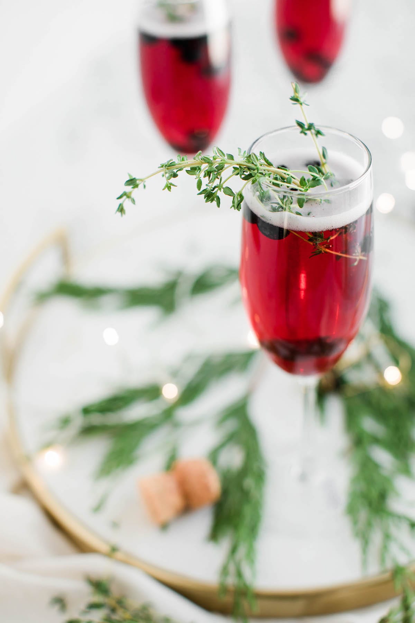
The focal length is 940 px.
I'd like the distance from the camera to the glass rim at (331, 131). Approx. 0.447 m.
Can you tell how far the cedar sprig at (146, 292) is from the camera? Approx. 0.644 m.
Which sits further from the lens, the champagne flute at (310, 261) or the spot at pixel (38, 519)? The spot at pixel (38, 519).
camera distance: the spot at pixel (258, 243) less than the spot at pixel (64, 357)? Yep.
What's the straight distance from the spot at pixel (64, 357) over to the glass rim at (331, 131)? Approx. 0.256 m.
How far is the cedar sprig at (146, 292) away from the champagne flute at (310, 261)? Approx. 0.235 m.
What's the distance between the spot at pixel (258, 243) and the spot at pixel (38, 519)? Approx. 0.211 m.
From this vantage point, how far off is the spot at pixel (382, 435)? Approx. 0.542 m.
